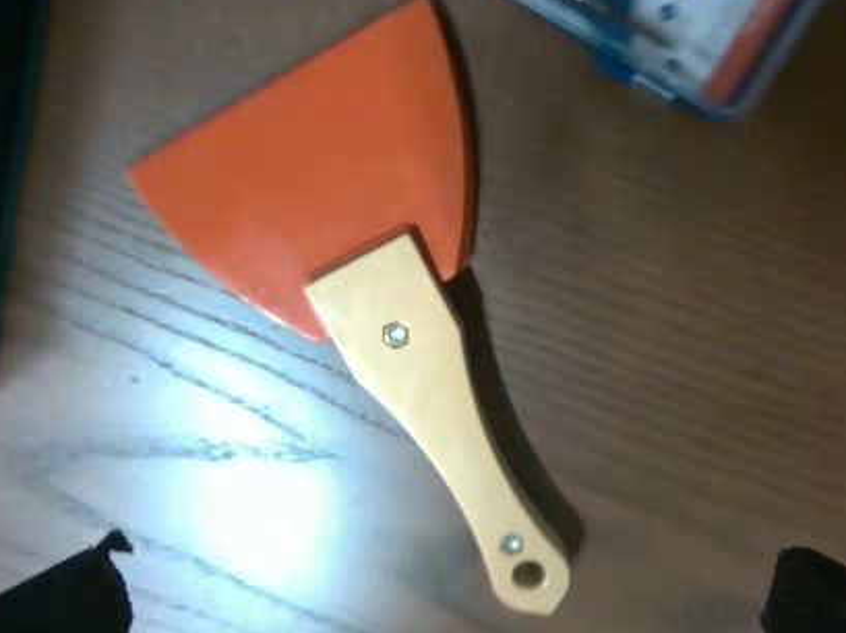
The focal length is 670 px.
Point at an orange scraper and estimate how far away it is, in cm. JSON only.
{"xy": [311, 193], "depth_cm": 18.7}
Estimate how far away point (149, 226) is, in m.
0.200
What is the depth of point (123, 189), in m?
0.197
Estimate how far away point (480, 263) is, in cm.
20.0
